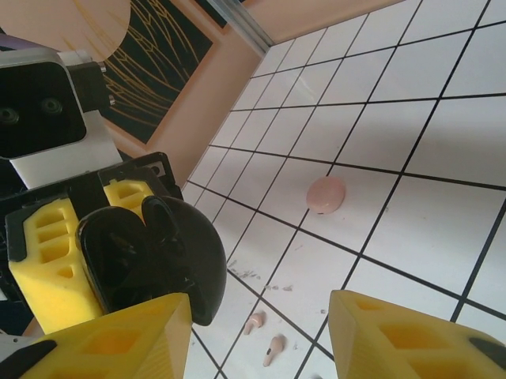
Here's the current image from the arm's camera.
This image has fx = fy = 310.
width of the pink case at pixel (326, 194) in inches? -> That'd be about 1.9 in.
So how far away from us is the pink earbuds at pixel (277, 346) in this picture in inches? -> About 13.3 in.
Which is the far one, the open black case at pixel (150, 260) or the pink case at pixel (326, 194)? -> The pink case is deeper.
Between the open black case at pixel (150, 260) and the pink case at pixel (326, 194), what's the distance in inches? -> It's about 11.7 in.
